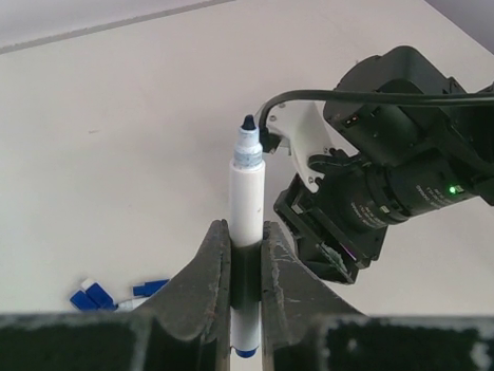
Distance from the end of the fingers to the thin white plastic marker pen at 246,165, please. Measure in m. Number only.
0.043
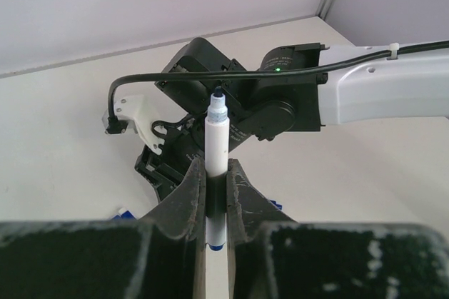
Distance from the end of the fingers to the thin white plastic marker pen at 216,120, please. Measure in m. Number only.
0.044
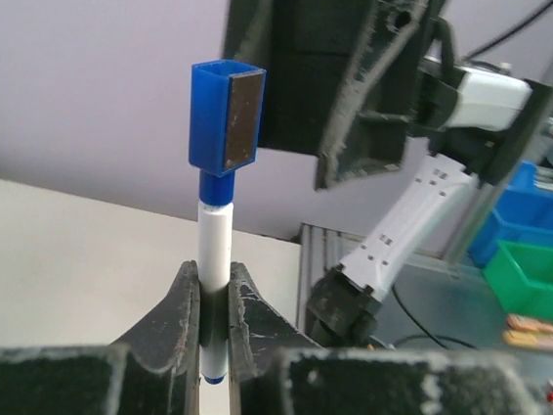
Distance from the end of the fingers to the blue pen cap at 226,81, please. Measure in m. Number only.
0.077
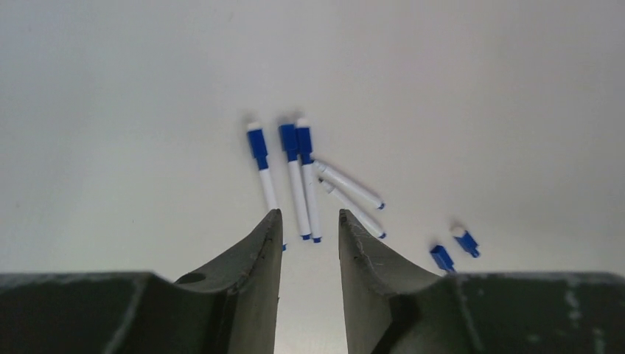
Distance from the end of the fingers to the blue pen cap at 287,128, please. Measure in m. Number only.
0.146
